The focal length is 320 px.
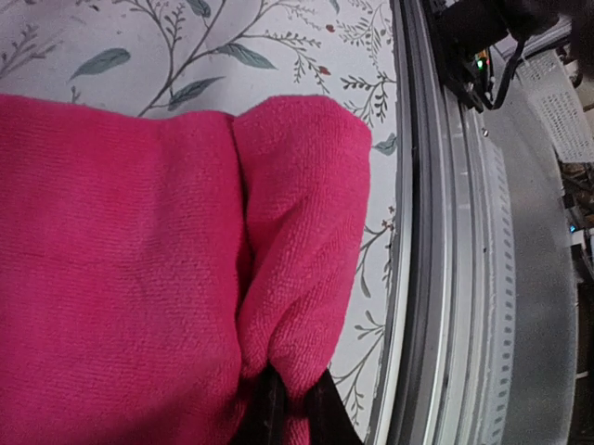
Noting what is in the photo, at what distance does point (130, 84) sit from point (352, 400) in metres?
0.160

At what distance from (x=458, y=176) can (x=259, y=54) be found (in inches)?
6.54

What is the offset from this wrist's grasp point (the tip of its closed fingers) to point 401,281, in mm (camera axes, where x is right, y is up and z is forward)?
(64, 14, 87)

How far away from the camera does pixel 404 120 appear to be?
0.214 m

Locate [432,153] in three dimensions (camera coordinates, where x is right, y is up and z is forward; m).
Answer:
(0.101, 0.048, 0.214)

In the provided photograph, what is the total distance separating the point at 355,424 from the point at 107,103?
0.548 feet

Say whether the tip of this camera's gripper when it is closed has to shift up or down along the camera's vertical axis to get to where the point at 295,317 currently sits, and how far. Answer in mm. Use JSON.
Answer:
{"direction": "up", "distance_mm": 25}

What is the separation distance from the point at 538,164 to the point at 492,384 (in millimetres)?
384

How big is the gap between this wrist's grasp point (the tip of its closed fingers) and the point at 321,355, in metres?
0.020

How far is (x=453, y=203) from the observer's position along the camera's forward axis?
0.204 metres

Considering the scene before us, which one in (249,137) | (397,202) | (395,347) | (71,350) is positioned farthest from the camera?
(397,202)

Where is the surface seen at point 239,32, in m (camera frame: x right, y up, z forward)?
(-0.027, 0.092, 0.138)

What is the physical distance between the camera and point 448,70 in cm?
24.4

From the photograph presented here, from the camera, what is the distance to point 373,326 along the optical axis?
0.137 m

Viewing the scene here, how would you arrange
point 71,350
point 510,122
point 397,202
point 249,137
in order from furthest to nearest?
point 510,122
point 397,202
point 249,137
point 71,350

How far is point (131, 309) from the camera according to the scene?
0.075 metres

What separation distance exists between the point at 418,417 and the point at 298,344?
0.129 m

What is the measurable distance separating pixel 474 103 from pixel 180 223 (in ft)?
0.961

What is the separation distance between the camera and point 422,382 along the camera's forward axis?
15.7cm

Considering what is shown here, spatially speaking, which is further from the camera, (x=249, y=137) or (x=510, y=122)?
(x=510, y=122)

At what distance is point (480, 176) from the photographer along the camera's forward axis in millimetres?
235

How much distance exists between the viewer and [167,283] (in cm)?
7.9

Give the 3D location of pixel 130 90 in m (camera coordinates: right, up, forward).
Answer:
(-0.062, 0.049, 0.103)

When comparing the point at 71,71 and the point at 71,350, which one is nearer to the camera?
the point at 71,350

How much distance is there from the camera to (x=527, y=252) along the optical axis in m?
0.272

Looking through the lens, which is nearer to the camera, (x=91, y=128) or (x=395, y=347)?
(x=91, y=128)

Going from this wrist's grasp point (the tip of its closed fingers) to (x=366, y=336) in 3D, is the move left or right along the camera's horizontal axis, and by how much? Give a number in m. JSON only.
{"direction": "right", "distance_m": 0.032}
